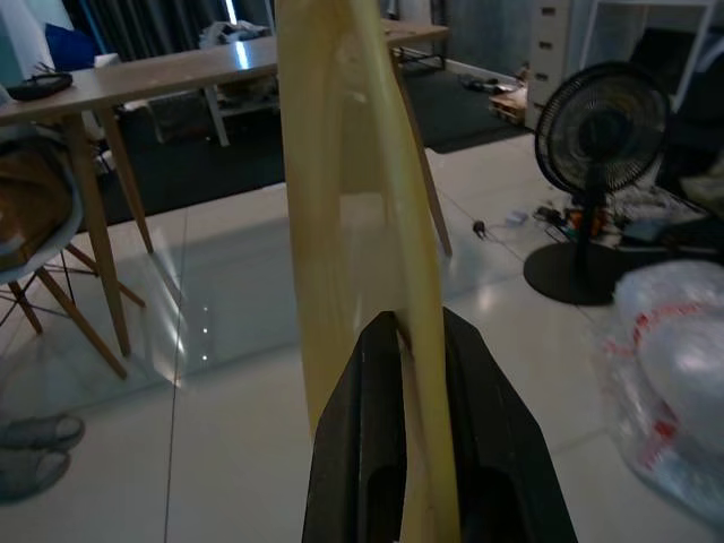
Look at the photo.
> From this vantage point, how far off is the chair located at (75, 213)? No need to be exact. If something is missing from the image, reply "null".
113 centimeters
